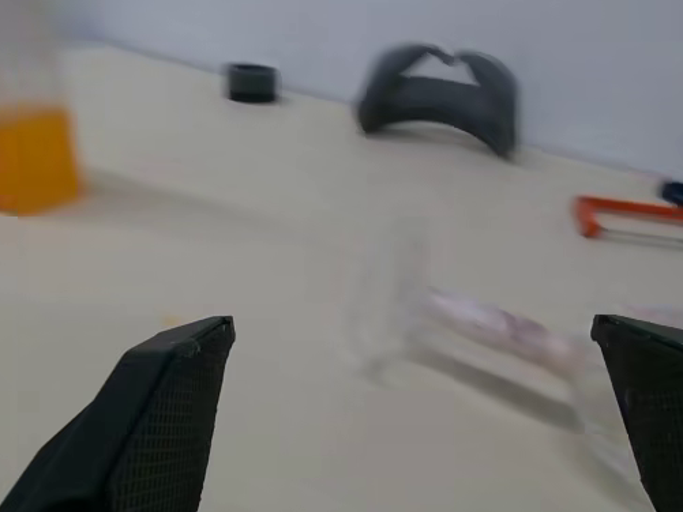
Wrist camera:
**Question:** What is the distance between the camera and the point at x=32, y=127? Answer in inches. Tell me briefly.
**Answer:** Approximately 13.0 in.

**Question:** Is distance camera to the point at x=475, y=91 smaller than 9.5 in? Write 1 for yes and 0 for no.
**Answer:** 0

**Question:** Distance of the point at x=468, y=405 relative to the point at x=32, y=127? Answer in inches. Tell me briefly.
**Answer:** Looks like 11.8 in.

**Question:** The point at x=150, y=372 vs the point at x=468, y=405, which is nearer the lens? Answer in a sentence.
**Answer:** The point at x=150, y=372 is closer to the camera.

**Question:** Calculate the distance from the point at x=202, y=413 to the point at x=475, y=91. Answer in inches. Tell me briefly.
**Answer:** Around 21.9 in, point to point.

